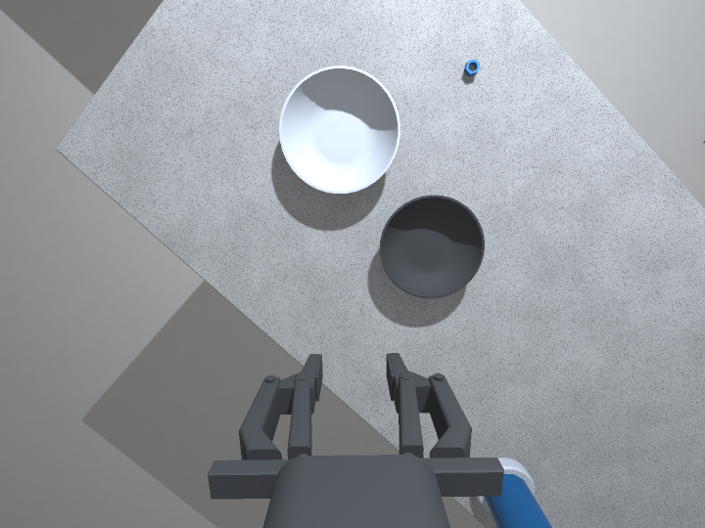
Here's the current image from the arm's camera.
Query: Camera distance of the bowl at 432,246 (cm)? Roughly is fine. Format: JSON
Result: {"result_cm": 45}
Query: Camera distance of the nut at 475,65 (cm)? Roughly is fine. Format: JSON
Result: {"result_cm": 41}
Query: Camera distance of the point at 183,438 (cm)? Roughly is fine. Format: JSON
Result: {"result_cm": 153}
